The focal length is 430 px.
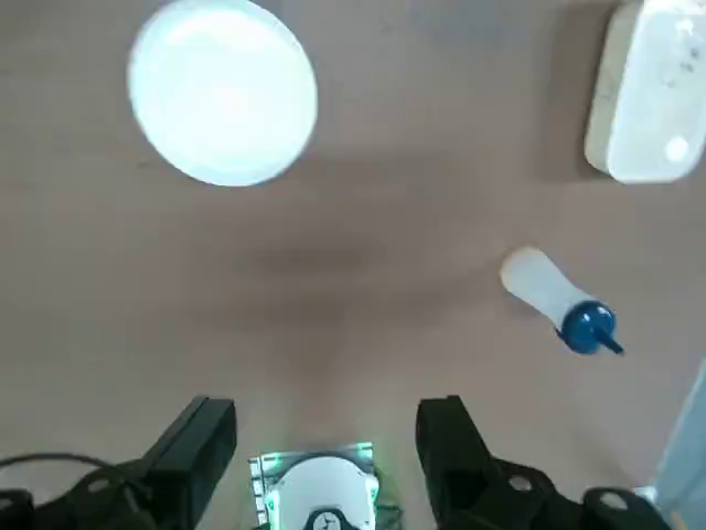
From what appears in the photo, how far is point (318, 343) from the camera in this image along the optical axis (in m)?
0.596

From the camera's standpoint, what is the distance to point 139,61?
414mm

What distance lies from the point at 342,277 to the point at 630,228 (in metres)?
0.411

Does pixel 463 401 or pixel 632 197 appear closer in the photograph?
pixel 632 197

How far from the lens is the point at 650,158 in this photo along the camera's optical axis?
19.19 inches

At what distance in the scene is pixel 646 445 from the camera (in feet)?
2.627

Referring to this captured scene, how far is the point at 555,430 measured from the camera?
745mm

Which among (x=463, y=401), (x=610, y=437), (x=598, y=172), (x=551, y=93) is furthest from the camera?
(x=610, y=437)

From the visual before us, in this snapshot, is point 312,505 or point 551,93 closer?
point 551,93

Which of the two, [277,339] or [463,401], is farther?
[463,401]

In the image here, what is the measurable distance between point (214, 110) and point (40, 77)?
16.7 centimetres

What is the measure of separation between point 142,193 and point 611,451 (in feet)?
2.925

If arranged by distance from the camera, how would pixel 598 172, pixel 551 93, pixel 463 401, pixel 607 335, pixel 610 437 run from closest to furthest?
pixel 607 335
pixel 551 93
pixel 598 172
pixel 463 401
pixel 610 437

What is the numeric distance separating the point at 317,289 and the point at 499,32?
368 millimetres

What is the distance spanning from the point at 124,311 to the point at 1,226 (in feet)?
0.515

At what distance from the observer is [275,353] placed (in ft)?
1.944

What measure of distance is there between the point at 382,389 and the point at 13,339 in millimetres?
491

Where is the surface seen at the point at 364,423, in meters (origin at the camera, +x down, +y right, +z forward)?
(0.242, 0.013, 0.670)

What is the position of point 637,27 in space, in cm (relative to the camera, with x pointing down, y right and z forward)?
(-24.6, 28.4, 42.9)

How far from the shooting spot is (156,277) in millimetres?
522

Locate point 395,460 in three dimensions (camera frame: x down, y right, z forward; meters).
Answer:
(0.321, 0.066, 0.714)

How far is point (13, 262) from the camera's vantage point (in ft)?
1.603

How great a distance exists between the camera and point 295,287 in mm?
556
